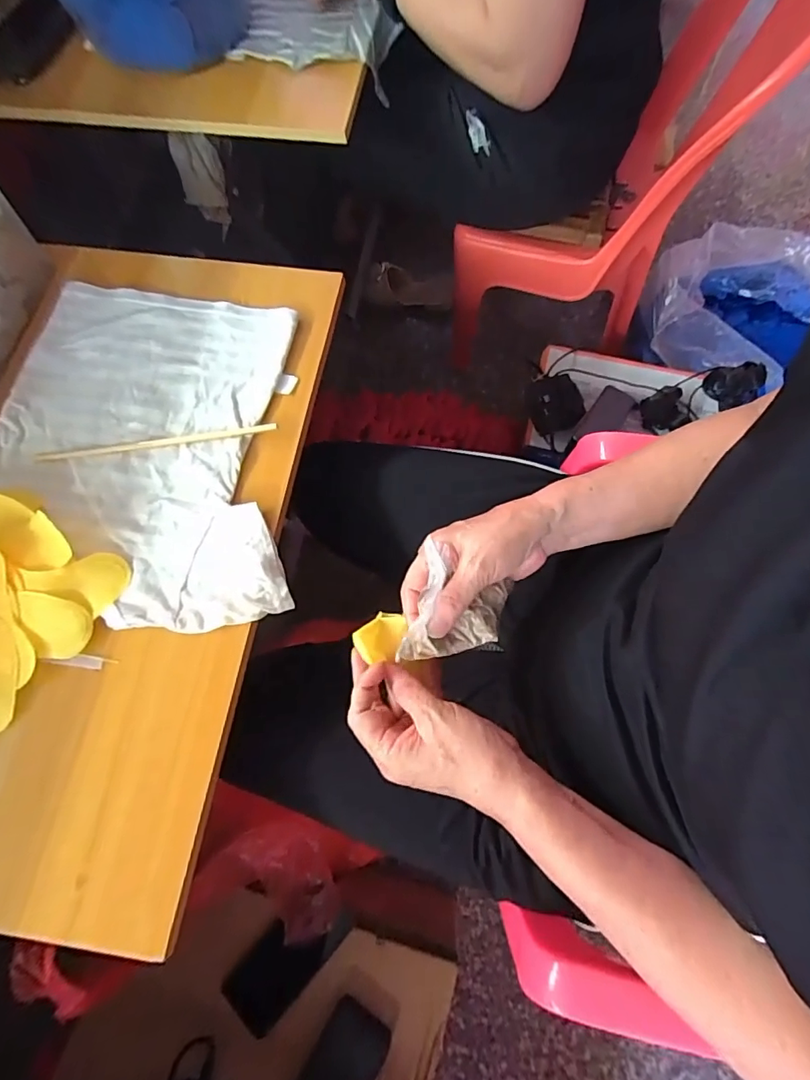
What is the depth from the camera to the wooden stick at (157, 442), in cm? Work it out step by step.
Edges: (36, 459), (277, 427)
Actual size across the line of sight ≈ 22.6 cm
Apparent size = √((277 − 36)² + (459 − 427)²) = 243 px
Focal length ≈ 480 px
Depth = focal length × actual size ÷ apparent size = 480 × 22.6 ÷ 243 = 44.6 cm
